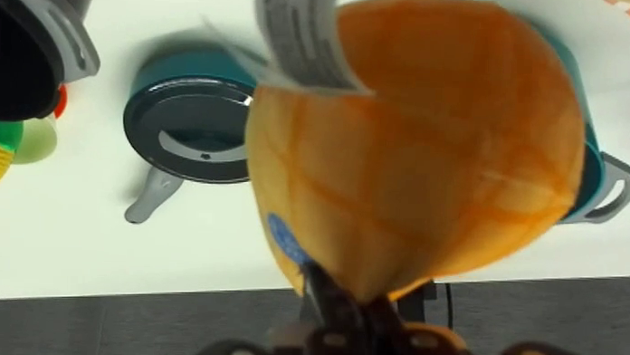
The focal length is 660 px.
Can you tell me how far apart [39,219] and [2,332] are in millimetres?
946

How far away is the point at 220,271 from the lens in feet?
2.164

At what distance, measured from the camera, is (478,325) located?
43.03 inches

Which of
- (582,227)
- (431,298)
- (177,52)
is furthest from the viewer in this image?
(431,298)

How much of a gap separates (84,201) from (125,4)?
23.2cm

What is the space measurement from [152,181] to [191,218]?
9.1cm

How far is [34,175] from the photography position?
527 millimetres

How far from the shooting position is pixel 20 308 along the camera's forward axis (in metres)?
1.395

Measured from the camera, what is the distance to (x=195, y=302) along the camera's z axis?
1308mm

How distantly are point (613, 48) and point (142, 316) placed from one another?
3.618 ft

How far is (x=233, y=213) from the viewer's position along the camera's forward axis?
1.858 ft

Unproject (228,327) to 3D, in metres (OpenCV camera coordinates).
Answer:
(-0.168, 0.292, 1.267)

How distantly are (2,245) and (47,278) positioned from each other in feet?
0.253

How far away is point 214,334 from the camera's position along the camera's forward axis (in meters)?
1.264

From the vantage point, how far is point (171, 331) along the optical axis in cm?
128.4

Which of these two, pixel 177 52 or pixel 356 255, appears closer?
pixel 356 255

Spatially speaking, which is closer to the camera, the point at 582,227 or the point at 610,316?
the point at 582,227

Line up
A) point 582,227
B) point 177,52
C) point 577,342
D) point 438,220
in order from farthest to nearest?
point 577,342 > point 582,227 > point 177,52 > point 438,220

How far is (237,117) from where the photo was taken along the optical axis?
41.3cm

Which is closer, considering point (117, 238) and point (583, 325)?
point (117, 238)

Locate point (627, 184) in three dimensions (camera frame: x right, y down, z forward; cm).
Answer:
(16.3, 0.5, 38.0)

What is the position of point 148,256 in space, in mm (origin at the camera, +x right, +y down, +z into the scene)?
(-164, 78, 639)
